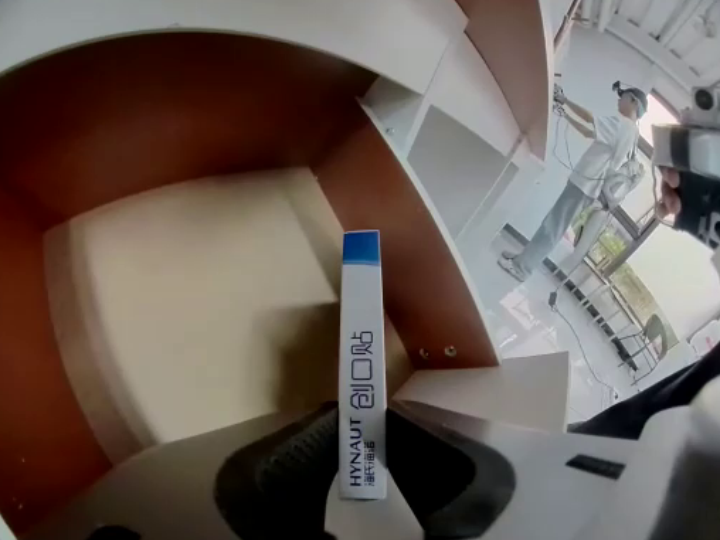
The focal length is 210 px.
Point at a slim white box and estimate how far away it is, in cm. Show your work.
Pixel: (359, 346)
Opposite edges: (339, 365), (384, 365)
Apparent size = 384 − 339 = 45 px
Actual size ≈ 2.2 cm
Depth = focal length × actual size / apparent size = 210 × 2.2 / 45 = 10.3 cm
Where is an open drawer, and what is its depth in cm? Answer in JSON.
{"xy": [180, 296], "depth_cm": 12.8}
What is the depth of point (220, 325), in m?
0.140
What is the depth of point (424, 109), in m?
0.139
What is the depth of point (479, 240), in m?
1.433
